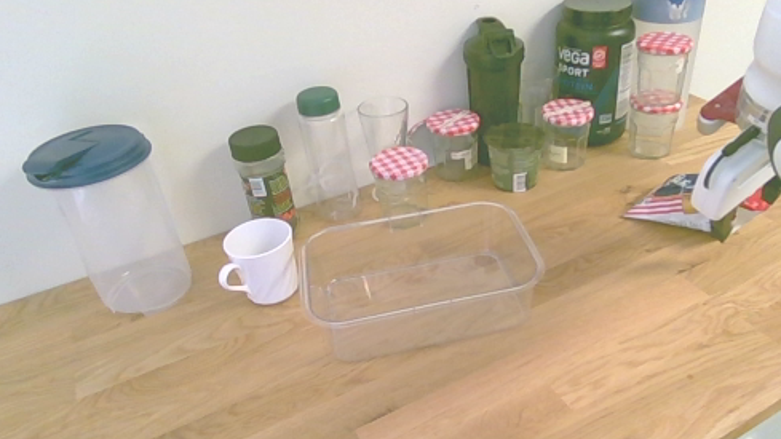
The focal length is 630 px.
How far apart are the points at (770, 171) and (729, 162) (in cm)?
8.5
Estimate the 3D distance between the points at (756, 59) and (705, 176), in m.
0.115
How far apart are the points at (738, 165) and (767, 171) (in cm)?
7.4
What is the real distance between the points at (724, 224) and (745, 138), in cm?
14.3
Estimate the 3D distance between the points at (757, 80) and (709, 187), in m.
0.111
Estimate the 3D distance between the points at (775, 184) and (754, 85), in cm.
21.6
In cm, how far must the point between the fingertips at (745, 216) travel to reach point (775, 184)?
5.0
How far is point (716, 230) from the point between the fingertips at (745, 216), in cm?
5.4
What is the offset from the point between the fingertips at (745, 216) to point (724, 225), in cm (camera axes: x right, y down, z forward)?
-4.8, 1.4, -5.0
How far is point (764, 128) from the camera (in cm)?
60.5
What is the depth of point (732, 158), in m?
0.622
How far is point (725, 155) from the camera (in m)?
0.609
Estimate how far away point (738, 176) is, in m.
0.627
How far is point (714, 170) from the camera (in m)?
0.620
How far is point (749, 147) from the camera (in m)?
0.626
